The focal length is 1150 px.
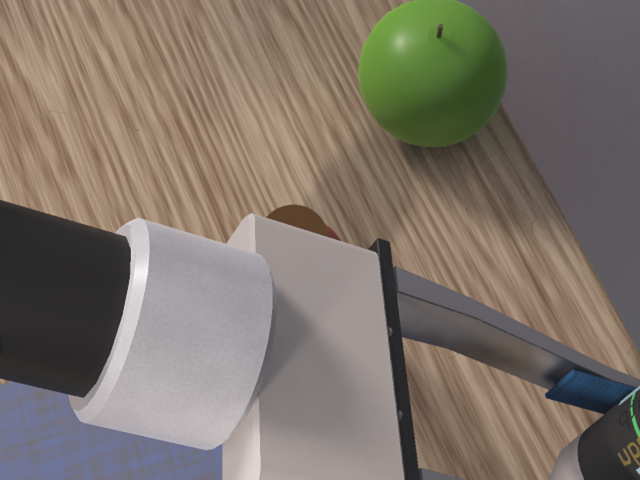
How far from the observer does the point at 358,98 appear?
0.66 meters

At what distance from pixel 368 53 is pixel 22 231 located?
31.2 cm

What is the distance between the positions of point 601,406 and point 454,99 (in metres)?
0.20

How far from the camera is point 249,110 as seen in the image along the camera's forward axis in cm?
65.4

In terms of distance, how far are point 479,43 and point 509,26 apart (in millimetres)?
886

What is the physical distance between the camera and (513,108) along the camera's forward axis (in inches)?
55.27

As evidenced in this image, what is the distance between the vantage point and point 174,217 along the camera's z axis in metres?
0.63

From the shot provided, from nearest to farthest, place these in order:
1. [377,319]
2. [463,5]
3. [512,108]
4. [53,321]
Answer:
[53,321] < [377,319] < [463,5] < [512,108]

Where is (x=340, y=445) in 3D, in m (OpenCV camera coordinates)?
(0.006, 0.063, 0.353)

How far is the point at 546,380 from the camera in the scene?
448 millimetres

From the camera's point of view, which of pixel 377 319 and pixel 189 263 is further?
pixel 377 319

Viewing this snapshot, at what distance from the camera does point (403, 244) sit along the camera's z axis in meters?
0.62

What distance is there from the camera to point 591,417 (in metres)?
0.59

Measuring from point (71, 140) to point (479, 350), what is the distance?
30.6 cm

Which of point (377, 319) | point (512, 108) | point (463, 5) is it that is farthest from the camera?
point (512, 108)

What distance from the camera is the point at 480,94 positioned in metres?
0.59

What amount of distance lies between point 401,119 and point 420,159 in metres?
0.05

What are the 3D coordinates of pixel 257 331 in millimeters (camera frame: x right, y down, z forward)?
(-19, 27, 343)

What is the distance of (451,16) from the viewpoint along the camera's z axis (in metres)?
0.59

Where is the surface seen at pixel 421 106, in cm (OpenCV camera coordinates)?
(5.2, -6.8, 58.9)

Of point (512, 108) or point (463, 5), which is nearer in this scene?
point (463, 5)

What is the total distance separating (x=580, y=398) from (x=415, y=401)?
15.4cm
